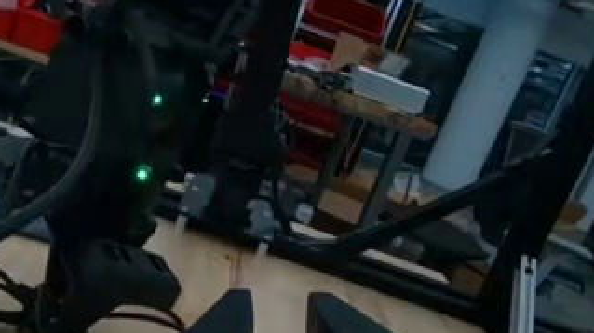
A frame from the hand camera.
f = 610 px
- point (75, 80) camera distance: 31 centimeters
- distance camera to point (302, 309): 65 centimeters
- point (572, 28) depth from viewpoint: 562 centimeters
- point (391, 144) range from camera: 248 centimeters
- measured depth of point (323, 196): 346 centimeters
